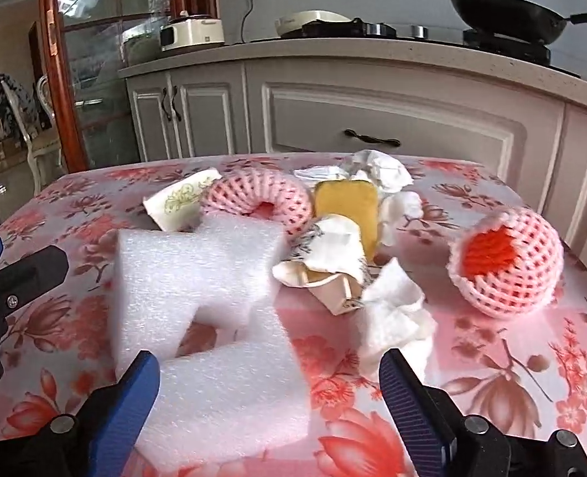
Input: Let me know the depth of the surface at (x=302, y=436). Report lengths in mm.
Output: about 157 mm
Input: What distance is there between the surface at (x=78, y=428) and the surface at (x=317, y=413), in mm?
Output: about 136 mm
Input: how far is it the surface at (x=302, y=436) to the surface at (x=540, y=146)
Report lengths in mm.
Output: about 580 mm
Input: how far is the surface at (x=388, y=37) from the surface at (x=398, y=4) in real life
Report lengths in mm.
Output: about 626 mm
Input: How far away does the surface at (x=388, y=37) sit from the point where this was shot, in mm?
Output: about 564 mm
